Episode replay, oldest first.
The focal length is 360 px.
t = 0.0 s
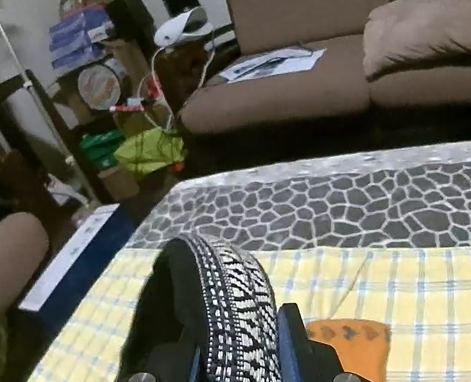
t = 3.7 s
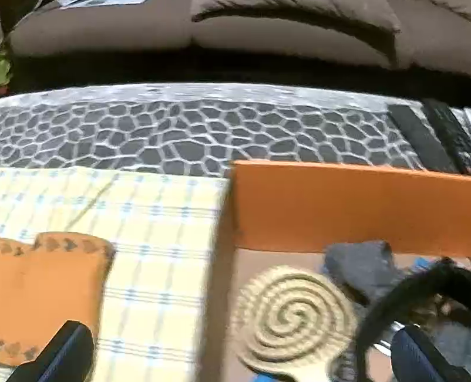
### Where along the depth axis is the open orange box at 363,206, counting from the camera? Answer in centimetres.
27.1

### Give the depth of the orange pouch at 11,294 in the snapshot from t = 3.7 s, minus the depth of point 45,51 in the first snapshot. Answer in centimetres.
-138.6

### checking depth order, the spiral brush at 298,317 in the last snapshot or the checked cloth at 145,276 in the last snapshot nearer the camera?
spiral brush

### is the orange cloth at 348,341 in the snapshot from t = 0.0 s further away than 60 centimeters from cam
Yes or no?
No

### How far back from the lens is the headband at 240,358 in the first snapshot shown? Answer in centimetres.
9.4

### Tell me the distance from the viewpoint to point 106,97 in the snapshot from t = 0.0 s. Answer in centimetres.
158.0

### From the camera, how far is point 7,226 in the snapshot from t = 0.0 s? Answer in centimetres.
83.9

